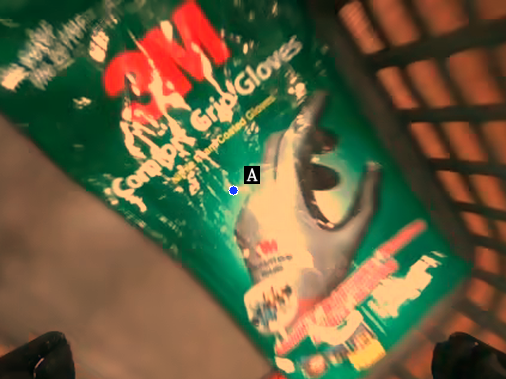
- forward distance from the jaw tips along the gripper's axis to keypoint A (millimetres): 130
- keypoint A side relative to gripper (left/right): left
